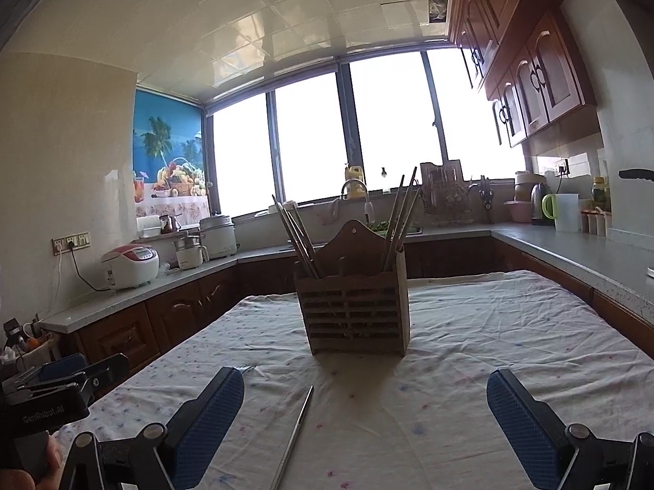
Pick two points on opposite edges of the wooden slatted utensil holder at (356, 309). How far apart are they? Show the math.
Actual size ≈ 19.1 cm
Edges: (348, 221), (354, 352)
Size in pixels = √((354 − 348)² + (352 − 221)²) = 131 px
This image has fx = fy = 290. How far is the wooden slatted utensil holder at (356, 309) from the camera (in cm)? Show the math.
Distance = focal length × actual size ÷ size in pixels = 290 × 19.1 ÷ 131 = 42.3 cm
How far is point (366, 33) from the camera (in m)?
1.55
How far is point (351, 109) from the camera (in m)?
1.97
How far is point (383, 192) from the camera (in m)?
1.92
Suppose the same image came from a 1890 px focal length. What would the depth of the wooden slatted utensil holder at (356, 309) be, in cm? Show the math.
Distance = focal length × actual size ÷ size in pixels = 1890 × 19.1 ÷ 131 = 275.6 cm
